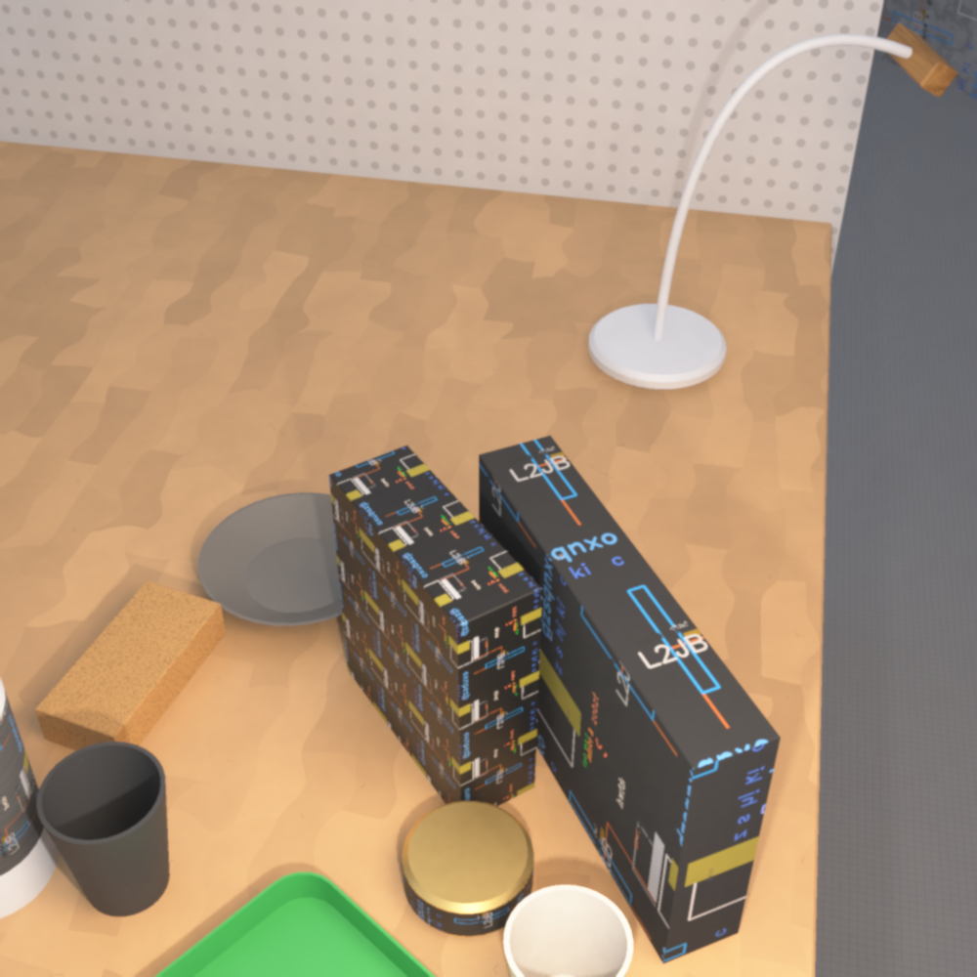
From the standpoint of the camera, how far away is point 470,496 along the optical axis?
1193mm

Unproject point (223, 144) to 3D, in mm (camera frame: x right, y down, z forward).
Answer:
(-325, -422, 1661)

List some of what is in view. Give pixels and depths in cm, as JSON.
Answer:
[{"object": "box", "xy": [633, 706], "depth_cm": 78.1}, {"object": "can", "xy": [467, 868], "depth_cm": 86.2}]

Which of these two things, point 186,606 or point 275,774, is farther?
point 186,606

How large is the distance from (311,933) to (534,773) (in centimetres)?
18.6

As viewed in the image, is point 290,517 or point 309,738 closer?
point 309,738

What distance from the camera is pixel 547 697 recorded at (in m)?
0.93

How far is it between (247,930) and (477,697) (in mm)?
209

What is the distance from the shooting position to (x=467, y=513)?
2.884 feet

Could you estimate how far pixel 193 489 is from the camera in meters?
1.20

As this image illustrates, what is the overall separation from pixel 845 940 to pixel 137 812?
3.274 ft

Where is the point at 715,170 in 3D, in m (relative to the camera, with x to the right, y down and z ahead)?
(0.260, -0.364, 1.553)

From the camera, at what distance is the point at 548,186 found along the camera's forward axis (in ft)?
5.28

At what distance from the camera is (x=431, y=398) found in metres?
1.30

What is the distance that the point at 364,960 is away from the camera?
2.780 ft

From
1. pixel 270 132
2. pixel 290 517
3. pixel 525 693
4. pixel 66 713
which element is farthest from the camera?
pixel 270 132

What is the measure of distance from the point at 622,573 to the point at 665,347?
545 mm

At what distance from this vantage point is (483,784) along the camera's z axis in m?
0.91
